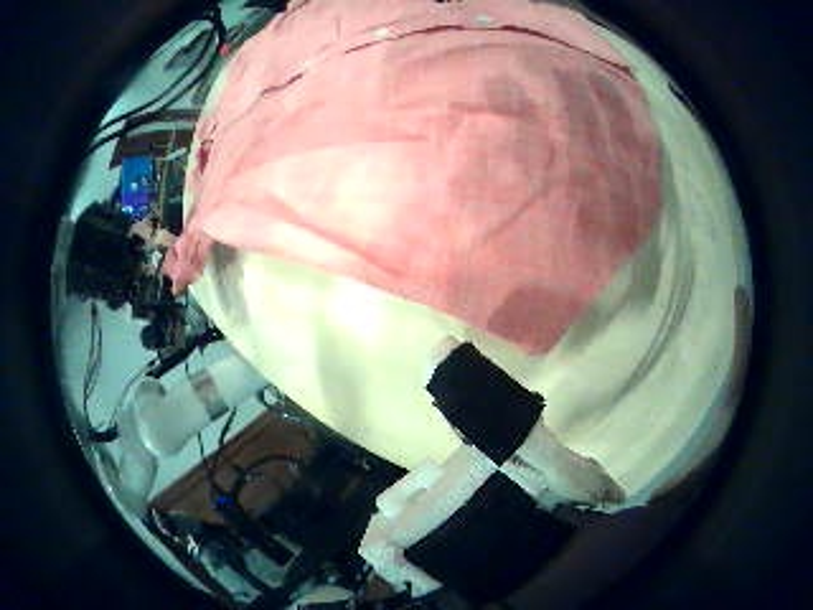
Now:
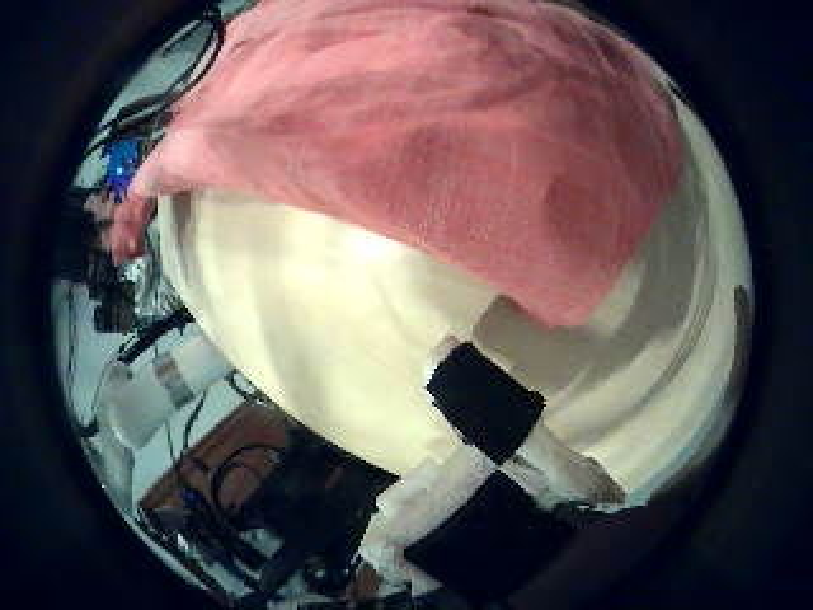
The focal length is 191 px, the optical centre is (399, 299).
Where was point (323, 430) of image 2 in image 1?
[357, 436]
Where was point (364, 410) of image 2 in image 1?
[397, 416]
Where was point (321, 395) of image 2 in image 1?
[362, 406]
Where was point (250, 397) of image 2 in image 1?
[277, 412]
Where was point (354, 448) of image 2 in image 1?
[383, 450]
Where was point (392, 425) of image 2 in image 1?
[418, 426]
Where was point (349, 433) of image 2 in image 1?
[381, 436]
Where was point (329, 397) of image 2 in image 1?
[368, 407]
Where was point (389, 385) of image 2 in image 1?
[418, 395]
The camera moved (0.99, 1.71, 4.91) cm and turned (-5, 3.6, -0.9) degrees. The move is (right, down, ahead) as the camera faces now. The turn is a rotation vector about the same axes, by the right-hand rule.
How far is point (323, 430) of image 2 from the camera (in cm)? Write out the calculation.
In image 1: (357, 436)
Lens distortion: too large to triangulate
Depth ≈ 16.2 cm
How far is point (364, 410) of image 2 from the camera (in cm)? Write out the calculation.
In image 1: (397, 416)
Lens distortion: too large to triangulate
Depth ≈ 11.7 cm
